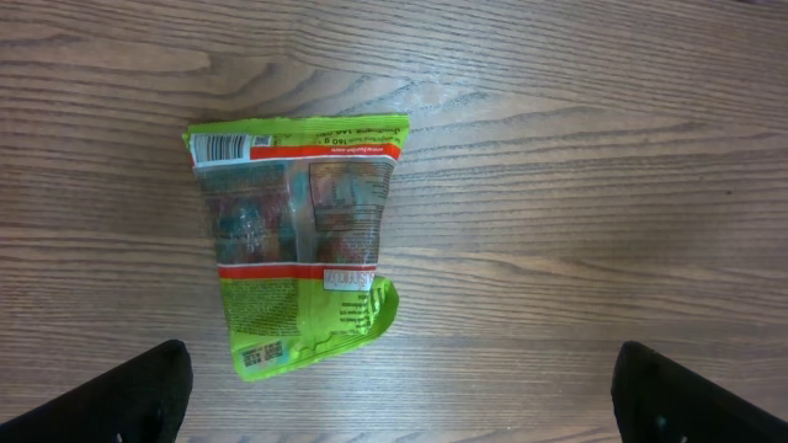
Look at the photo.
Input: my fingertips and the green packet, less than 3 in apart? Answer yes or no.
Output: no
